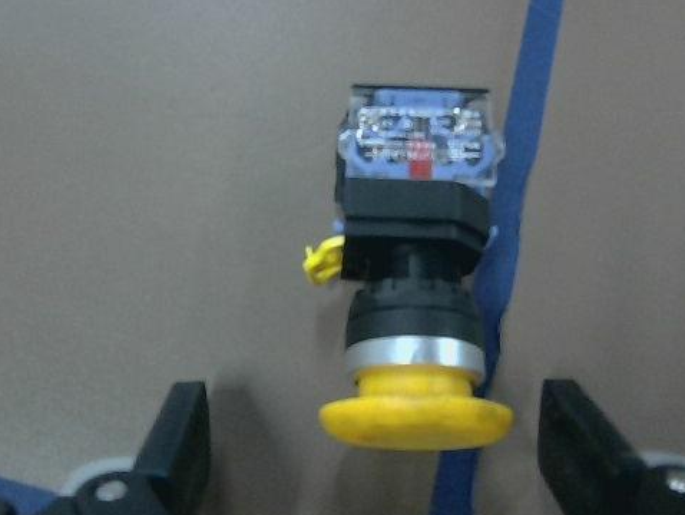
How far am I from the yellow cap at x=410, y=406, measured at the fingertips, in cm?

3.4

